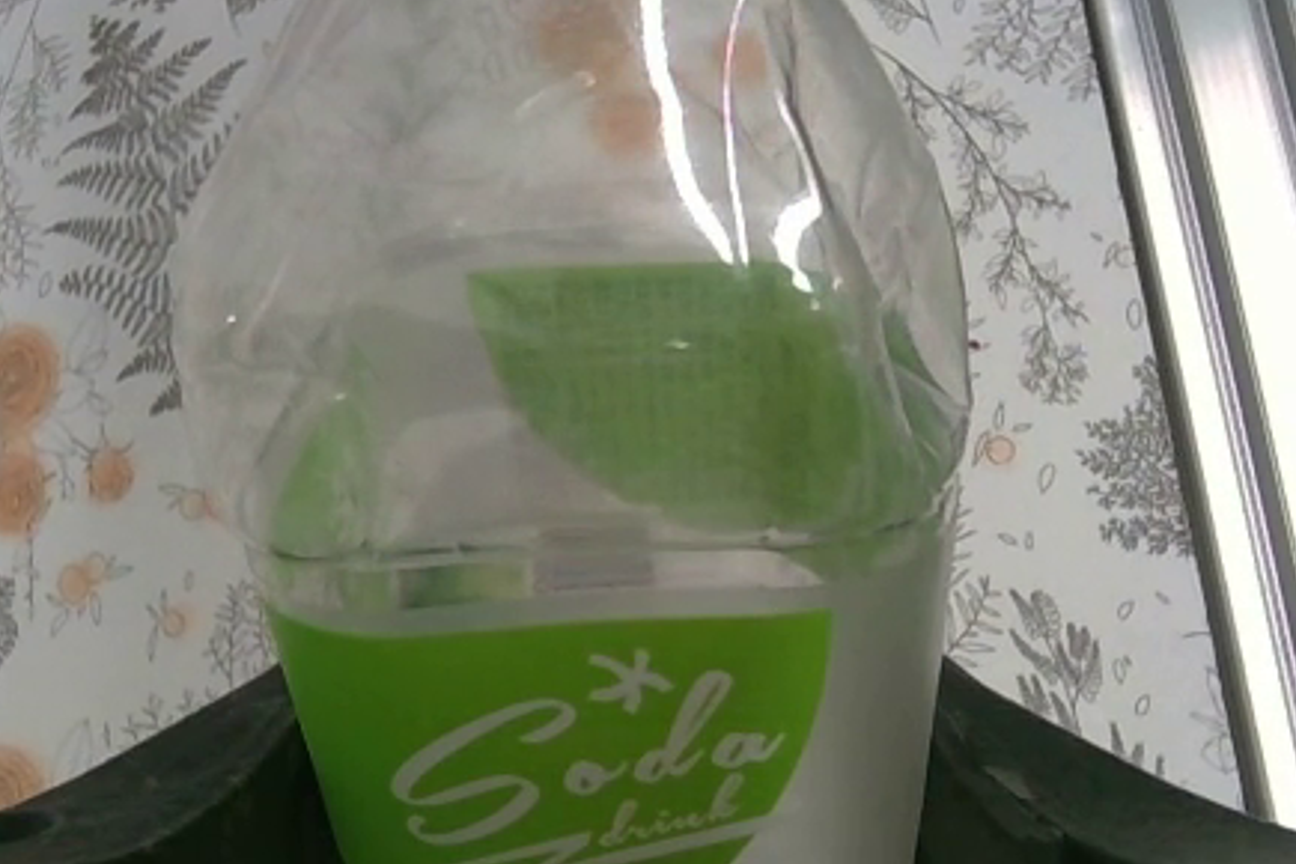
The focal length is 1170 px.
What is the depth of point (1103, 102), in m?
0.330
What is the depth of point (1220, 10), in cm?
32.5
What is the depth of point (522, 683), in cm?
7.9
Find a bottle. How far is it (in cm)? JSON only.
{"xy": [570, 308], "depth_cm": 7.5}
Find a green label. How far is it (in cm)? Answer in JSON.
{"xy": [552, 779], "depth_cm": 8.2}
